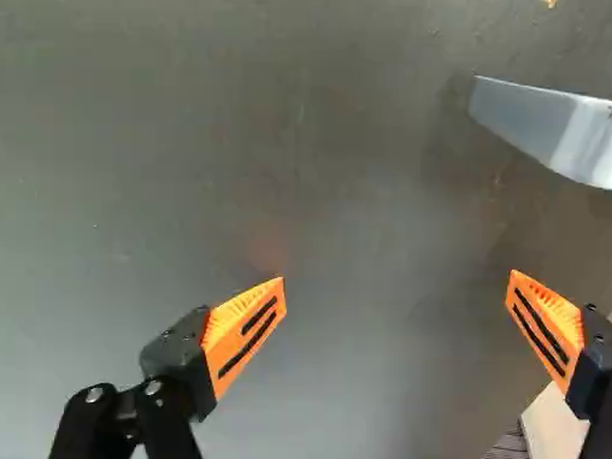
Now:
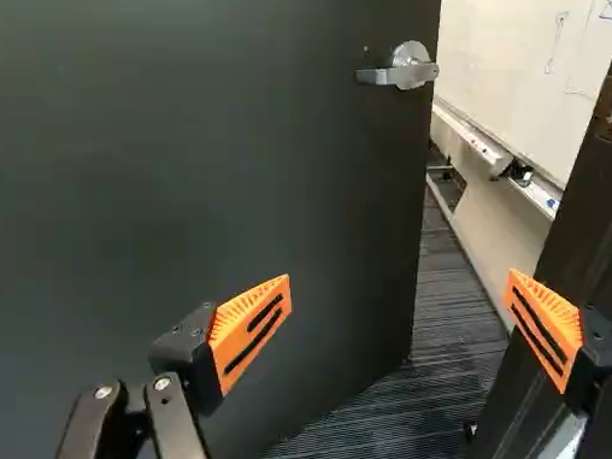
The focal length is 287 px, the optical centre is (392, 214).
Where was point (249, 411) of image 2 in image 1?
out of view
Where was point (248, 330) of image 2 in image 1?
on the gripper
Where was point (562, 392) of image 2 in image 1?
on the gripper
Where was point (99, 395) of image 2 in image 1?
on the gripper
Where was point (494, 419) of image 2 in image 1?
out of view
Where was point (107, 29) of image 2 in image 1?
out of view
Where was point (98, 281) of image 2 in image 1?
out of view
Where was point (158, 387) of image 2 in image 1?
on the gripper
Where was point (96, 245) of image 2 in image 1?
out of view
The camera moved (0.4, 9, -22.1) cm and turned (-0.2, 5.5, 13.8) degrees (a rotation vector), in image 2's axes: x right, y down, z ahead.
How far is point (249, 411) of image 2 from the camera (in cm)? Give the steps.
Match in image 1: out of view, so can't triangulate
Depth ≈ 70.8 cm
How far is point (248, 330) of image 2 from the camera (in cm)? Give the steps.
Match in image 1: it moves with the camera, so can't triangulate
Depth ≈ 14.1 cm
